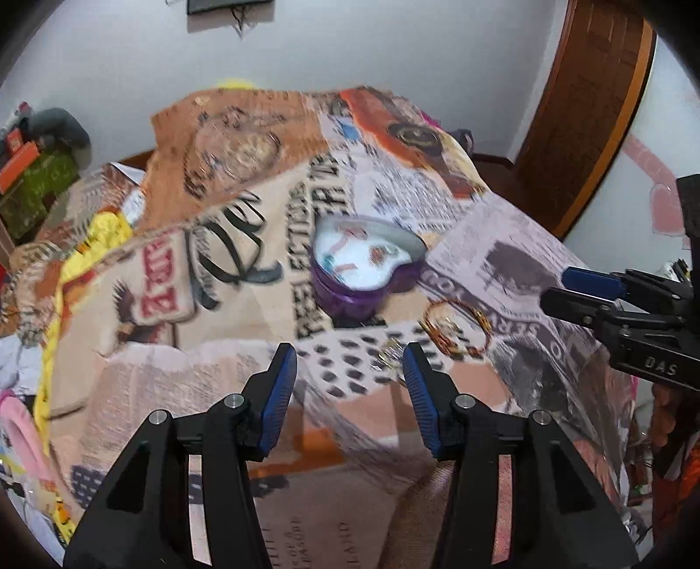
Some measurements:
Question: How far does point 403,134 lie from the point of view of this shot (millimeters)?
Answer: 616 millimeters

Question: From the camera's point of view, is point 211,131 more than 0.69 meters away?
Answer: No

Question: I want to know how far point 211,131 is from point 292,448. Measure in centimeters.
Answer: 57.3 centimeters

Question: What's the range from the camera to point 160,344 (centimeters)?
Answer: 16.8 centimeters

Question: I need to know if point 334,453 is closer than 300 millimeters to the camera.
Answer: Yes

